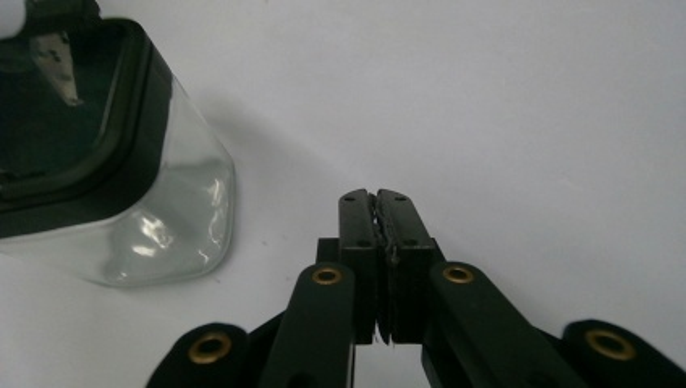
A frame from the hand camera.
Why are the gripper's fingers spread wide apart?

They aren't spread wide; the gripper's fingertips are nearly closed together.

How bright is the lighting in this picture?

Rather dim and muted

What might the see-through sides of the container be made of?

Clear plastic or glass

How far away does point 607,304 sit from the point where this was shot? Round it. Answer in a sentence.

Measured from the camera, point 607,304 is 0.14 metres away.

